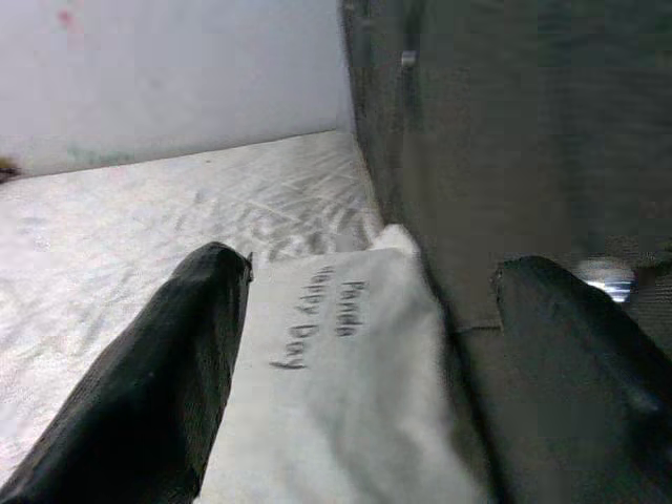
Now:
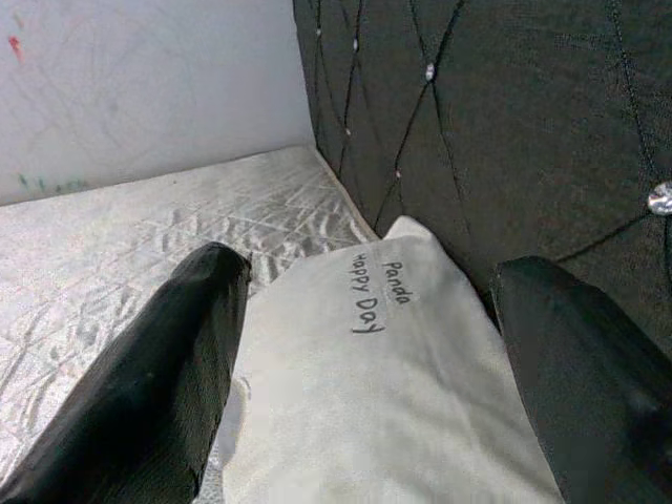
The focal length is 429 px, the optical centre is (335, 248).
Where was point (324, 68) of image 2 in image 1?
[355, 47]
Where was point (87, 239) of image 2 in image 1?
[115, 214]
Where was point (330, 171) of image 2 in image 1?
[361, 160]
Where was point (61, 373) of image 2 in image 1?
[49, 347]
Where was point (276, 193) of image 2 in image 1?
[300, 180]
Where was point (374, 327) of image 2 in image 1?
[295, 362]
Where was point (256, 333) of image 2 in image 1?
hidden
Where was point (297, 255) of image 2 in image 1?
[299, 251]
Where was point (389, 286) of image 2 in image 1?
[336, 311]
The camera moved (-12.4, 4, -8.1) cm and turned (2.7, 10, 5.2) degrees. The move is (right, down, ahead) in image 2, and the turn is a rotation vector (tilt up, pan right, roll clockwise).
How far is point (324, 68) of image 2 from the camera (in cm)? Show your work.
Match in image 1: (355, 47)
Lens distortion: small
Without the rotation = (355, 47) rotated by (-2.7, -10, -5.2) degrees = (263, 72)
Shift in x = 263 - 324 = -61 px
Pixels from centre = 263 - 335 = -72 px
Depth = (focal length * move right - pixels from centre * move ahead) / shift = (429 * (-12.4) - (-72) * (-8.1)) / (-61) = (-5319.6 - 583.2) / (-61) = -5902.8 / (-61) = 96.8 cm
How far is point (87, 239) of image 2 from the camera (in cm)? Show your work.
Match in image 1: (115, 214)
Lens distortion: small
Without the rotation = (115, 214) rotated by (-2.7, -10, -5.2) degrees = (9, 258)
Shift in x = 9 - 87 = -78 px
Pixels from centre = 9 - 335 = -326 px
Depth = (focal length * move right - pixels from centre * move ahead) / shift = (429 * (-12.4) - (-326) * (-8.1)) / (-78) = (-5319.6 - 2640.6) / (-78) = -7960.2 / (-78) = 102.1 cm
